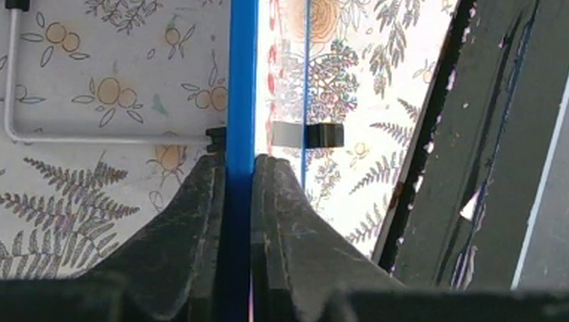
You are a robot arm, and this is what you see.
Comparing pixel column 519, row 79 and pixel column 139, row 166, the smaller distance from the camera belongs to pixel column 139, row 166.
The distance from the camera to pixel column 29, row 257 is 29 centimeters.
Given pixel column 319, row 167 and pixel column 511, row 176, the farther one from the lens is pixel column 511, row 176.
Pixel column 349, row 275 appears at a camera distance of 8 centimeters.
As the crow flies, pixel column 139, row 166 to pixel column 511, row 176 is 29 centimeters.
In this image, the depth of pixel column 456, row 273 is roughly 45 centimeters.
